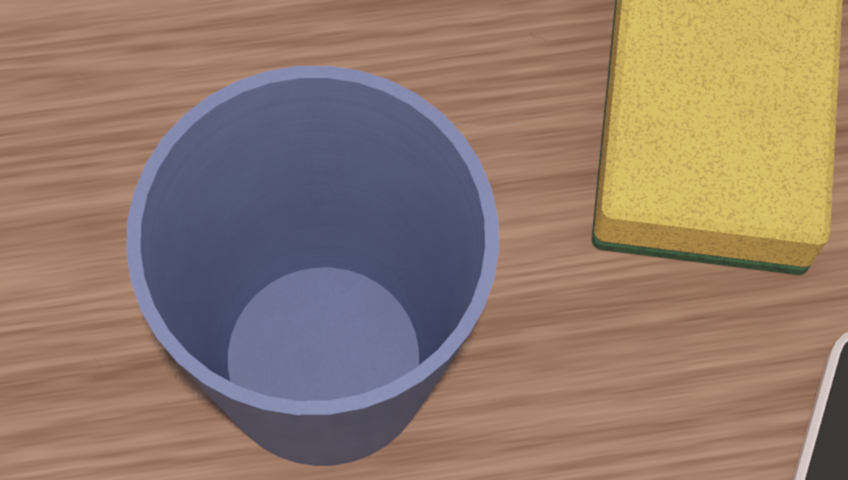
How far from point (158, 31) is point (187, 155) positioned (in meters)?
0.118

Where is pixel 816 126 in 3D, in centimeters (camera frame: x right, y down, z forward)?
(10.3, -3.0, 49.1)

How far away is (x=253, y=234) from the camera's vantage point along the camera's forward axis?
470mm

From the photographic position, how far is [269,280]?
49.5 cm

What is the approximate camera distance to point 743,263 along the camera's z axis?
19.76 inches

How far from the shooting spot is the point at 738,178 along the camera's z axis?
486 mm

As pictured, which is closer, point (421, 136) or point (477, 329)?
point (421, 136)

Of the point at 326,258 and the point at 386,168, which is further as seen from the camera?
the point at 326,258

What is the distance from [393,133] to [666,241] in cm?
10.0

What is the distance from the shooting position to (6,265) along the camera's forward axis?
501mm

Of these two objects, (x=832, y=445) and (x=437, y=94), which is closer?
(x=832, y=445)

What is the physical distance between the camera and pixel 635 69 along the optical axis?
49.6 centimetres

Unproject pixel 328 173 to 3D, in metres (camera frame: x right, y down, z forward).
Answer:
(-0.023, -0.016, 0.454)

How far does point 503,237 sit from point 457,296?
7.5 centimetres

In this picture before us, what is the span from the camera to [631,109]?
492 millimetres

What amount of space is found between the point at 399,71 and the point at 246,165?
0.095 m

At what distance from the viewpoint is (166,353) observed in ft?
1.620
